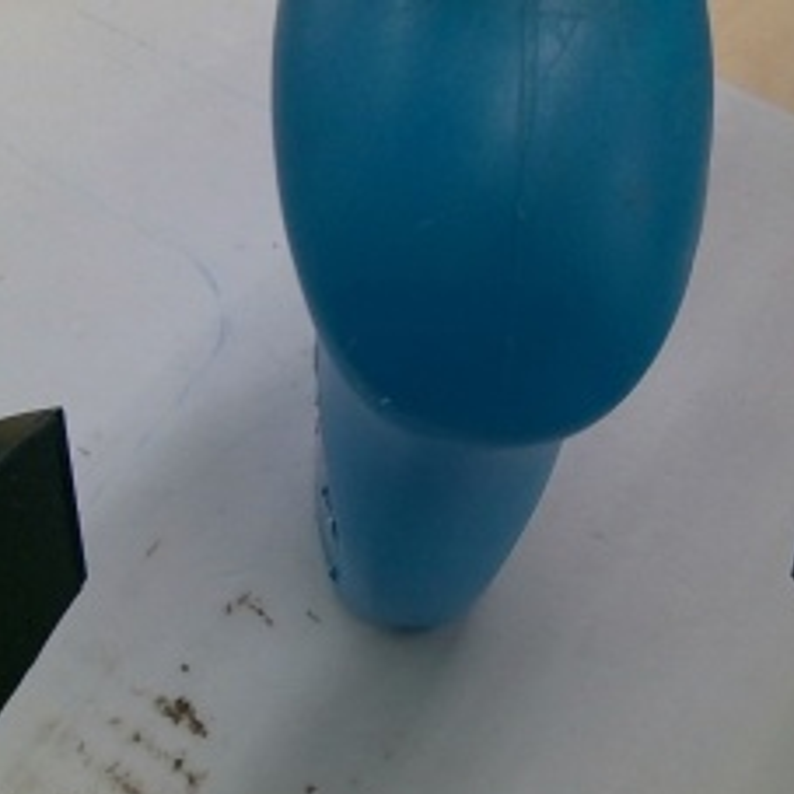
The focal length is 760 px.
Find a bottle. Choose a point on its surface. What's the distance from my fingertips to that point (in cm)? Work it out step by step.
Where the fingertips would meet: at (435, 470), depth ≈ 11.4 cm
Bottle: at (487, 278), depth ≈ 8.0 cm
Forward = object depth - fingertip depth = 8.0 - 11.4 = -3.4 cm
Right of the fingertips ≈ 0.3 cm
Down from the fingertips ≈ -2.2 cm
Total distance = √(forward² + right² + down²) = √((-3.4)² + 0.3² + (-2.2)²) = 4.1 cm
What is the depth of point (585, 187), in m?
0.078
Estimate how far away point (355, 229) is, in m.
0.082
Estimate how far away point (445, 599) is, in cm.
17.8
